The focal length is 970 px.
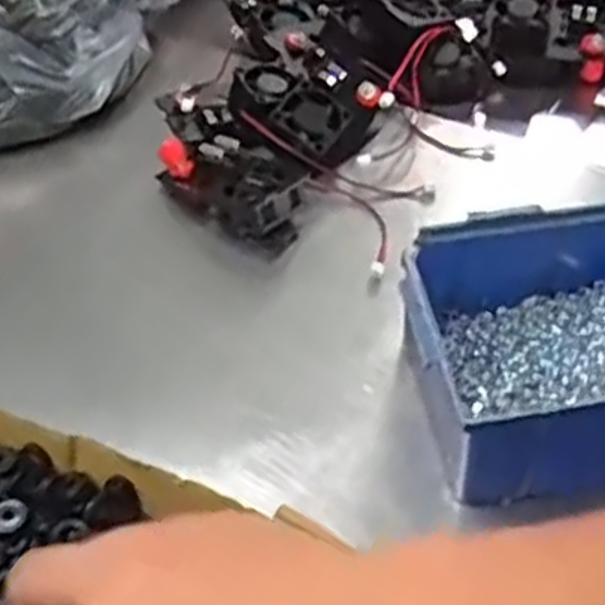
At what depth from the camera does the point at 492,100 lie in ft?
2.23

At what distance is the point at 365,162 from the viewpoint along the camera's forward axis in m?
0.60

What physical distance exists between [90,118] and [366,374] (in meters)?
0.29

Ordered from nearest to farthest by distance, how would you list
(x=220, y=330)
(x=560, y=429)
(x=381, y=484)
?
(x=560, y=429) < (x=381, y=484) < (x=220, y=330)

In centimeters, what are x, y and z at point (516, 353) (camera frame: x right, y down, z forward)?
(10.9, 2.6, 49.1)

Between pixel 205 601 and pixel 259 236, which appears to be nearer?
pixel 205 601

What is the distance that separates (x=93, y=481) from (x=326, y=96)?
29.4 centimetres

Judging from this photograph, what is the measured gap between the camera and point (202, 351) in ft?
1.71

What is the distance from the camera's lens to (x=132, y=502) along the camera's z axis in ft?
1.37

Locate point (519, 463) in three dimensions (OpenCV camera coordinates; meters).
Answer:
(0.093, 0.069, 0.415)

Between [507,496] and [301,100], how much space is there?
289 millimetres

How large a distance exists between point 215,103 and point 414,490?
307 millimetres

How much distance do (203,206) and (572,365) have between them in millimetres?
233

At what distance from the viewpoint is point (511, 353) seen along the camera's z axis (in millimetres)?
491

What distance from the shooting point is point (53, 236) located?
2.272 ft

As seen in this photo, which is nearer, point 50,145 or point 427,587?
point 427,587

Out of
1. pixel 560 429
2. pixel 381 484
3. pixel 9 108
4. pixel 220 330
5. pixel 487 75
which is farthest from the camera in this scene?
pixel 487 75

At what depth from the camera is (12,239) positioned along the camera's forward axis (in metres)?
0.68

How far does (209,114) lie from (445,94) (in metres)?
0.17

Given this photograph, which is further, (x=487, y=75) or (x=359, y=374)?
(x=487, y=75)

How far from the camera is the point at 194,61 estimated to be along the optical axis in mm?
740

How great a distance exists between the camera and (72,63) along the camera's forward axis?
64.3 centimetres

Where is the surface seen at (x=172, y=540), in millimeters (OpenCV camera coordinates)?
(-38, 70, 292)
